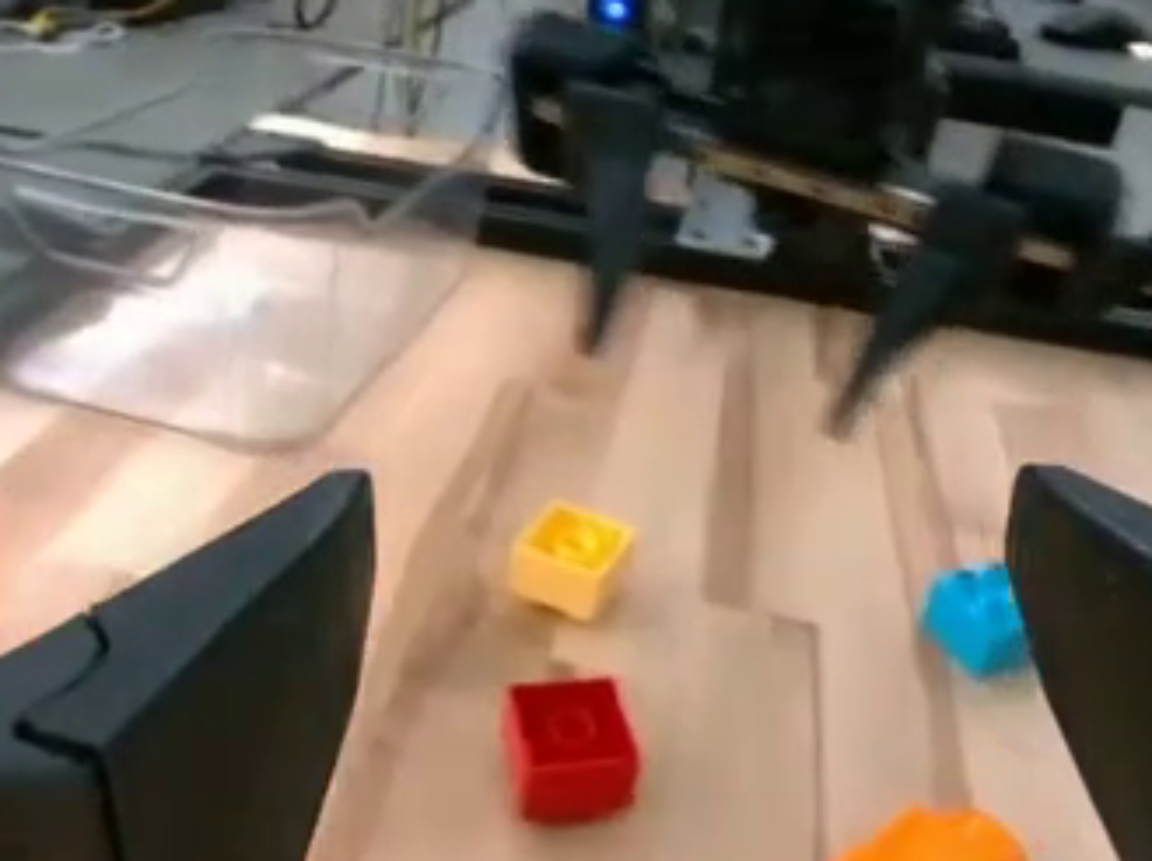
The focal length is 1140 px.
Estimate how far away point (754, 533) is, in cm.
43.7
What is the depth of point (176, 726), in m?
0.066
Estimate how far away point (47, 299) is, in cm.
44.4
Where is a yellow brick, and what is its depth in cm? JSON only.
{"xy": [568, 551], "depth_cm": 38.5}
